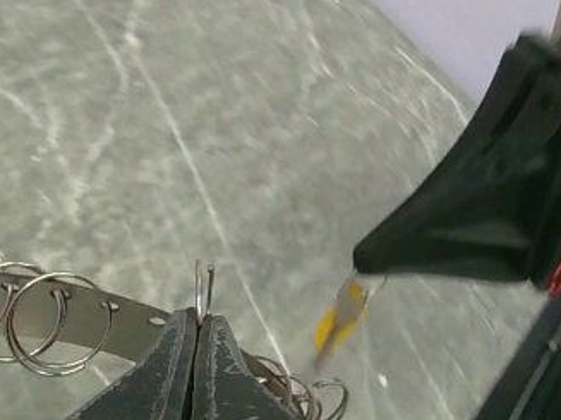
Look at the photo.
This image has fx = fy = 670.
| d(the surface at (398, 72), the surface at (155, 47)) | 306 millimeters |
| the surface at (23, 119) or the surface at (229, 129) in front | the surface at (23, 119) |
| closer: the surface at (155, 47) or the surface at (4, 60) | the surface at (4, 60) |
| distance camera to the surface at (187, 141) | 560 millimeters |
| sensor-to-surface at (241, 326) distance | 476 millimeters |
| camera depth of the surface at (398, 72) | 788 millimeters |
